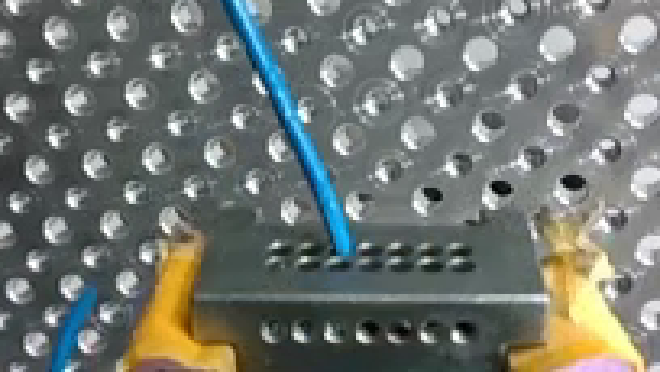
The nearer to the camera, of the point at (169, 114) and the point at (334, 325), is the point at (334, 325).
